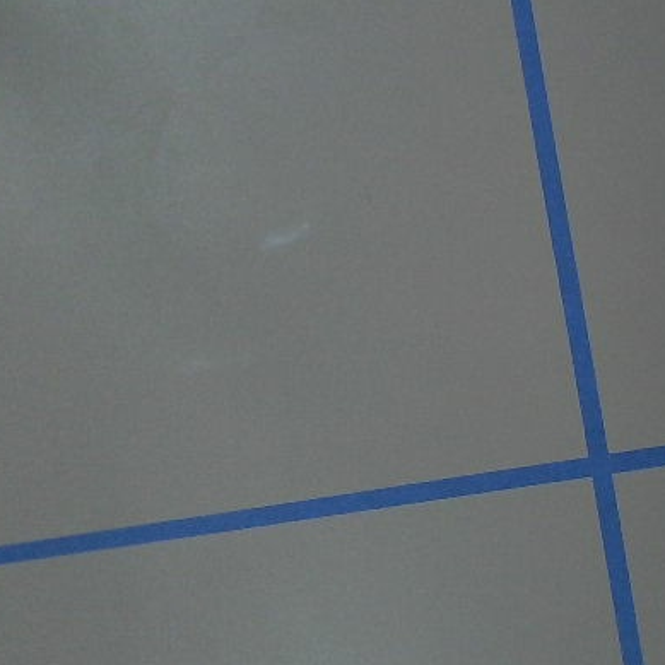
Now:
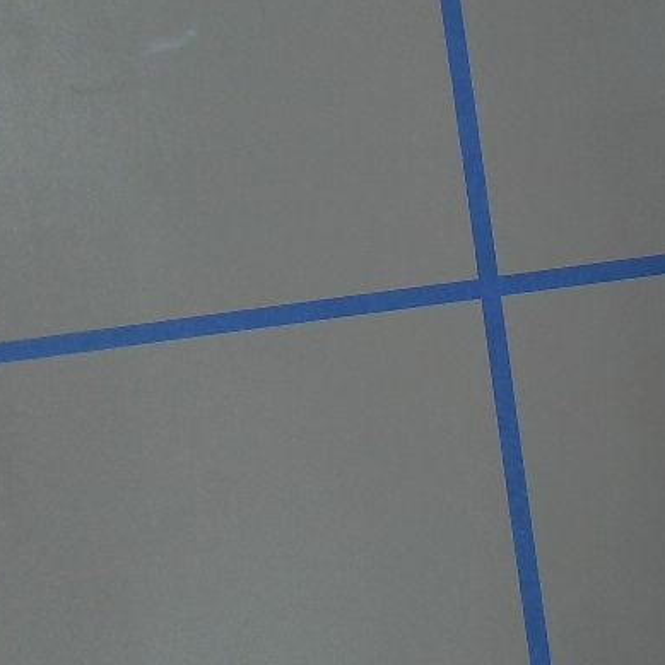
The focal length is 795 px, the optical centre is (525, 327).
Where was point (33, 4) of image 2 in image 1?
[159, 205]
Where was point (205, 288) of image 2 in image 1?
[329, 471]
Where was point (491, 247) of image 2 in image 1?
[600, 425]
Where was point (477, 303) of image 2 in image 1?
[588, 481]
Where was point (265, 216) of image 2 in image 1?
[381, 401]
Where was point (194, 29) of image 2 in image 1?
[306, 222]
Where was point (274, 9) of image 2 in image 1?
[380, 198]
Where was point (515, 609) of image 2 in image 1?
out of view
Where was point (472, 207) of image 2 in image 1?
[580, 386]
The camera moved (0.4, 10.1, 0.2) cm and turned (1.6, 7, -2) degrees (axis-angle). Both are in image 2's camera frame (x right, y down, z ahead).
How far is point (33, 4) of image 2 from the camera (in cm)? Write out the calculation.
In image 1: (159, 205)
Lens distortion: small
With the camera's turn undone = (159, 205) rotated by (-1.6, -7, 2) degrees = (40, 205)
Shift in y = 205 - 4 = 201 px
Pixels from centre = 205 - 327 = -122 px
Depth = (focal length * move down - pixels from centre * move ahead) / shift = (795 * 10.1 - (-122) * 0.2) / 201 = (8029.5 - (-24.4)) / 201 = 8053.9 / 201 = 40.1 cm
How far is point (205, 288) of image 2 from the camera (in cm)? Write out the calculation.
In image 1: (329, 471)
Lens distortion: small
With the camera's turn undone = (329, 471) rotated by (-1.6, -7, 2) degrees = (215, 491)
Shift in y = 491 - 288 = 203 px
Pixels from centre = 491 - 327 = 164 px
Depth = (focal length * move down - pixels from centre * move ahead) / shift = (795 * 10.1 - 164 * 0.2) / 203 = (8029.5 - 32.8) / 203 = 7996.7 / 203 = 39.4 cm
